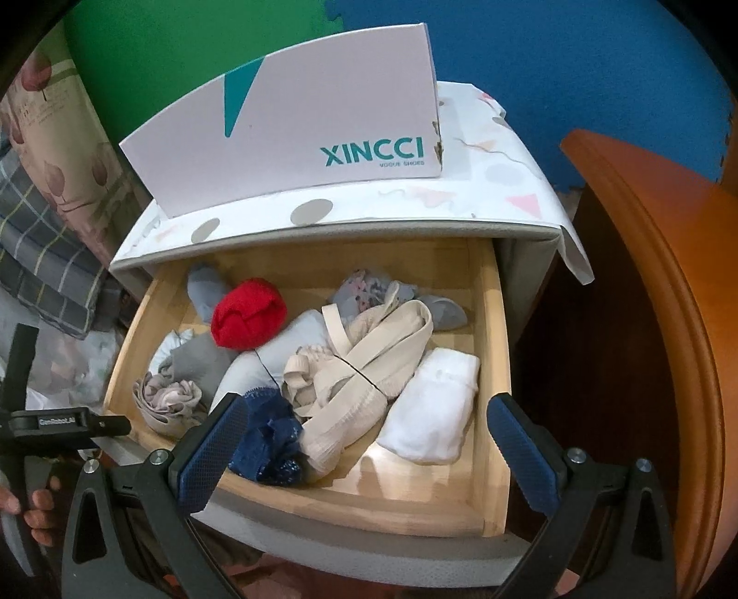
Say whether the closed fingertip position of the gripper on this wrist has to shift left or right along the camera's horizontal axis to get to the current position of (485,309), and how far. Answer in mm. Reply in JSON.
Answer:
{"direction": "right", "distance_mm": 86}

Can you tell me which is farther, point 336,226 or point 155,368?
point 155,368

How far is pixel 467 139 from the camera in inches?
8.26

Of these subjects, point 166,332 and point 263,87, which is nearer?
point 263,87

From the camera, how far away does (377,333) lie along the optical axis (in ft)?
0.688

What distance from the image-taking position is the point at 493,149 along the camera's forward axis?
195 millimetres

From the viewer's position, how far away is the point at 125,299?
62.5 cm

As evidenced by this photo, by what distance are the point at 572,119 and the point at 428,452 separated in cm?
58.9

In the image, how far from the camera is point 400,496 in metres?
0.200

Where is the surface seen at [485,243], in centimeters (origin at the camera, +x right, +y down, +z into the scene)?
(10.1, -6.0, 22.6)

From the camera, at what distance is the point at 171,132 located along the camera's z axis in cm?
15.5

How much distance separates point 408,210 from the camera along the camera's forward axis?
166 mm

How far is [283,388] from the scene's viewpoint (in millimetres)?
214

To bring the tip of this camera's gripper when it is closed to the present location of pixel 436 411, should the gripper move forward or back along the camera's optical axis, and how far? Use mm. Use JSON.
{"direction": "forward", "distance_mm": 57}

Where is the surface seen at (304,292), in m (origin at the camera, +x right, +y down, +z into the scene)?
(-0.076, -0.025, 0.333)

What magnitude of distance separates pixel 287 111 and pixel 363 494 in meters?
0.296

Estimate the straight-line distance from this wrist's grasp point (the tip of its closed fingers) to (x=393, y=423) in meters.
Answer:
0.075

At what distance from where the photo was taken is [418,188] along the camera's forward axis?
0.177 meters

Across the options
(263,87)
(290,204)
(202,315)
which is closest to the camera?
(263,87)

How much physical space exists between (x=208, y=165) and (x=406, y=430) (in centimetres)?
26.1

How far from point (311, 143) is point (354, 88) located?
2.03 inches

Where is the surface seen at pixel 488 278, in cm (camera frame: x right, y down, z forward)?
(9.4, -2.8, 20.7)

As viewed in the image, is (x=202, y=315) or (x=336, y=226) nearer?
(x=336, y=226)

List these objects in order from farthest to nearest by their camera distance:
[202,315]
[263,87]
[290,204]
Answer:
1. [202,315]
2. [290,204]
3. [263,87]

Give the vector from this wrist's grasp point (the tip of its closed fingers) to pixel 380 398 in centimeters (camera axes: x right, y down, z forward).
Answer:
(0.8, 2.5, 7.1)

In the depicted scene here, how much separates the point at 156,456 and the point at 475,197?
207mm

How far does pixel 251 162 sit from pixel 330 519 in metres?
0.261
